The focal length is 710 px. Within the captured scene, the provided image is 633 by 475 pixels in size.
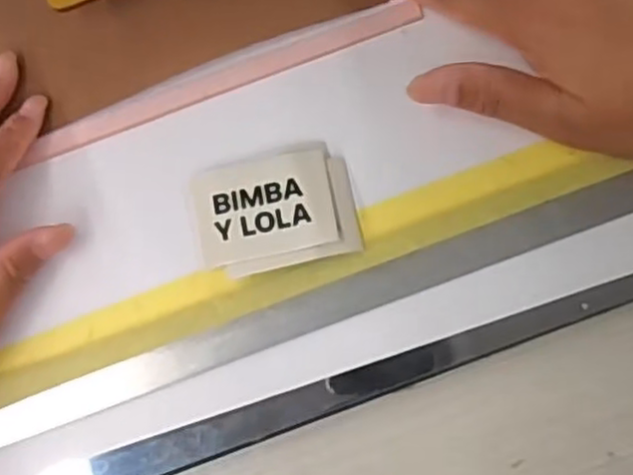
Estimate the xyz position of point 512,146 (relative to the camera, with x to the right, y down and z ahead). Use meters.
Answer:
(0.081, -0.038, 0.298)

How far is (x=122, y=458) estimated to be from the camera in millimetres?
286

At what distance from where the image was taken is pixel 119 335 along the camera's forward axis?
11.59 inches

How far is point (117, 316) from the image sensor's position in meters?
0.295

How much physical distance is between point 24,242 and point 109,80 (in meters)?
0.083

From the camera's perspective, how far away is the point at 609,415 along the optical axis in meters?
0.299

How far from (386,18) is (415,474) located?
193 millimetres

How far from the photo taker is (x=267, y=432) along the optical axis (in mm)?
288

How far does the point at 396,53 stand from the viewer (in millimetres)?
310

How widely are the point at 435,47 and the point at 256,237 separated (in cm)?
11.3

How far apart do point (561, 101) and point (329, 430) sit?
0.526ft

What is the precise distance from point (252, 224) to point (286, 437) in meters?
0.091

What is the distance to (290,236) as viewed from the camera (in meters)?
0.289

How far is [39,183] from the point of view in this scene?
305 mm

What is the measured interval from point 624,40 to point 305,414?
0.184m

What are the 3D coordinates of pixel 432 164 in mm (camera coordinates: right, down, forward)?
(48, -31, 303)

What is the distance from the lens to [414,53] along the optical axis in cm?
31.0

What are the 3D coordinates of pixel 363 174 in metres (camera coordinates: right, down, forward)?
(0.019, -0.027, 0.302)
